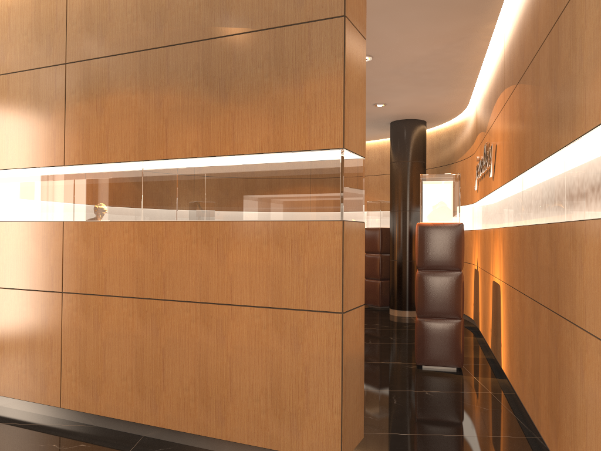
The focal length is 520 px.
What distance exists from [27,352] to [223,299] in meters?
1.79

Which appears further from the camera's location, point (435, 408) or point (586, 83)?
point (435, 408)

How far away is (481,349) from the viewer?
246 inches

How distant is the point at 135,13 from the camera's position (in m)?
3.54

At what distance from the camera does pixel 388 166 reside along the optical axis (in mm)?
10587

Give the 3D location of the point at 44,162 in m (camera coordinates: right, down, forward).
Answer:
(-1.90, -0.47, 3.86)

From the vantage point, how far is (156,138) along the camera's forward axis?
3446 millimetres

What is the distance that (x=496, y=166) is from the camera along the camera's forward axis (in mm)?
5443

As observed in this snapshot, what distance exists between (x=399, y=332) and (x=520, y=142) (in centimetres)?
393

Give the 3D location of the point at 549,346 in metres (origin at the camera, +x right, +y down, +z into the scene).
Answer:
(1.49, 0.73, 3.11)

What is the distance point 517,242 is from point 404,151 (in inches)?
188

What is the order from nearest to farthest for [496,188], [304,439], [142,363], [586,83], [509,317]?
[586,83] → [304,439] → [142,363] → [509,317] → [496,188]

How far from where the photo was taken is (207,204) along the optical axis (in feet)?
10.8

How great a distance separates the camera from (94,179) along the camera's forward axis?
3.67 metres

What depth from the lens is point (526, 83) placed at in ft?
12.7

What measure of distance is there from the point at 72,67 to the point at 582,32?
10.7 feet

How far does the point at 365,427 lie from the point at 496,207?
2.84m

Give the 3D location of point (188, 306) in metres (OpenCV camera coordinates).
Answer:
(-0.71, 0.52, 3.32)

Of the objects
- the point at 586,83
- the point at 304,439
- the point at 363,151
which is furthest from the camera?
the point at 363,151

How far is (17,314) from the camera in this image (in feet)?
13.0

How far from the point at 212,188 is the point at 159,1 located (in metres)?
1.33

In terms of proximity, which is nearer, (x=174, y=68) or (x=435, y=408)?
(x=174, y=68)
